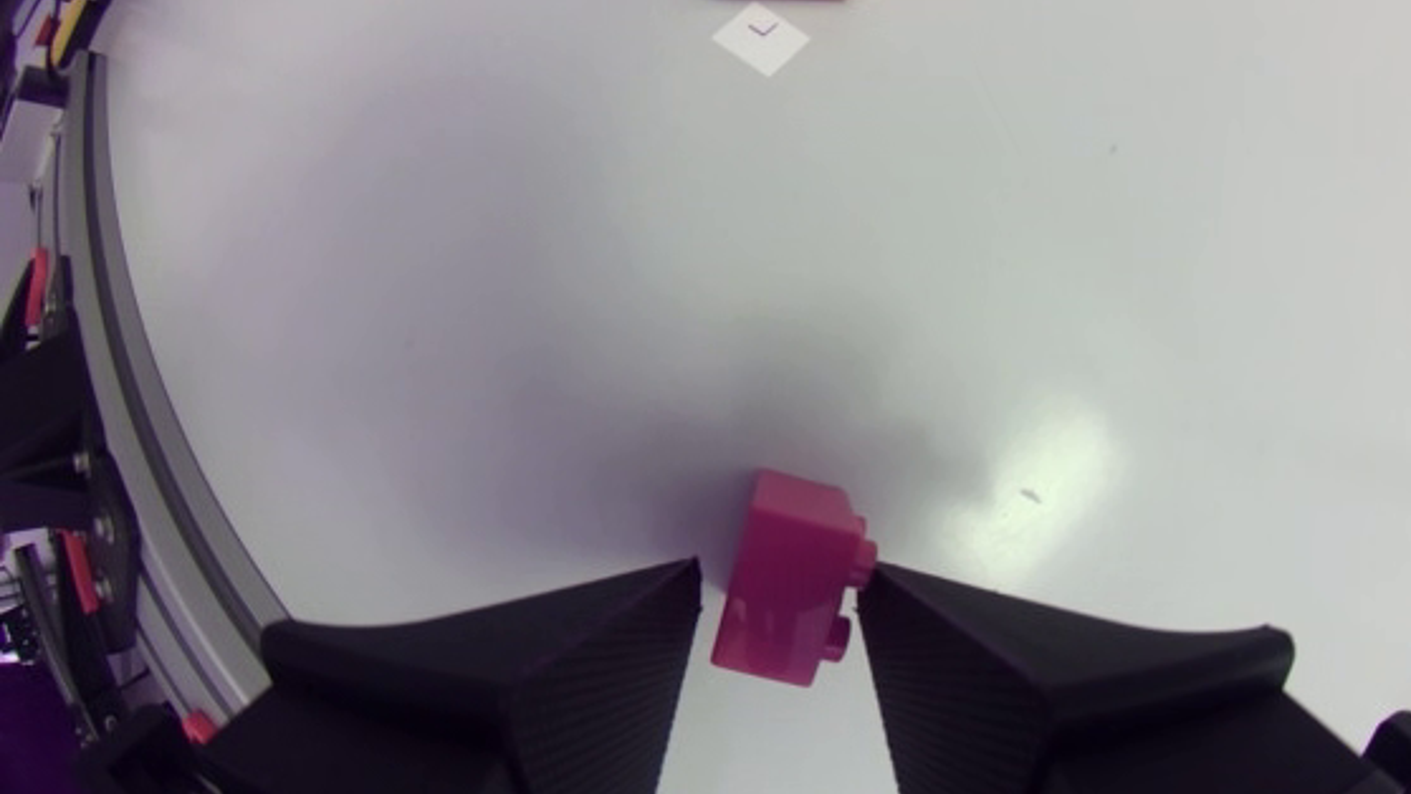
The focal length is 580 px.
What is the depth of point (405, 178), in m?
0.116
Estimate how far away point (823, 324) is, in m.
0.120
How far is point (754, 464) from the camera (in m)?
0.124
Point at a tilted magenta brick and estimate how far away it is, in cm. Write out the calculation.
Position in the image: (790, 582)
Endpoints: (735, 566), (843, 593)
Apparent size = sqrt((843 - 735)**2 + (593 - 566)**2) = 111 px
Real size ~ 1.9 cm
Distance = focal length * real size / apparent size = 580 * 1.9 / 111 = 9.9 cm
